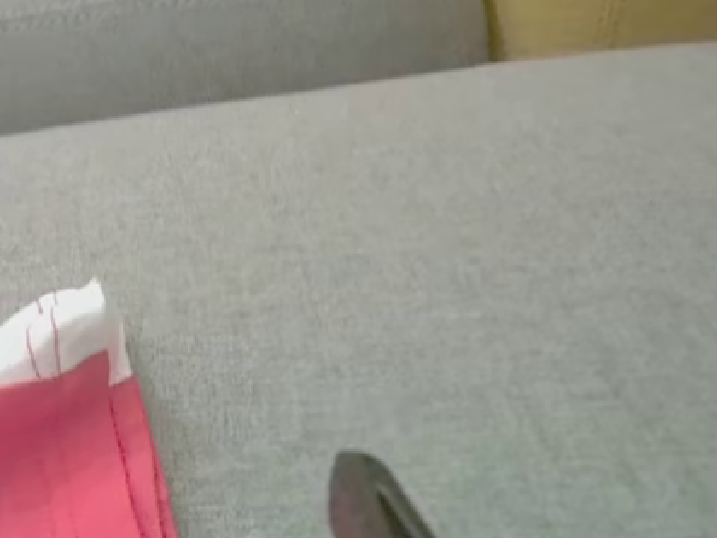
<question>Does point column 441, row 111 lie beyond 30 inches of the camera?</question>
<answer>no</answer>
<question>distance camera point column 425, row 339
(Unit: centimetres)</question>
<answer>Looking through the camera, point column 425, row 339 is about 21.1 centimetres away.</answer>
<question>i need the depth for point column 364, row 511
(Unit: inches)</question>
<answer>The camera is separated from point column 364, row 511 by 3.7 inches.</answer>
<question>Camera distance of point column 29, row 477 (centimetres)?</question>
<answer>Point column 29, row 477 appears at a camera distance of 16.4 centimetres.</answer>
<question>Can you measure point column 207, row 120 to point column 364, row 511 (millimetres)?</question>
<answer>The distance separating point column 207, row 120 and point column 364, row 511 is roughly 236 millimetres.</answer>
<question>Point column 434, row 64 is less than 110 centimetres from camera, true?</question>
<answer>yes</answer>
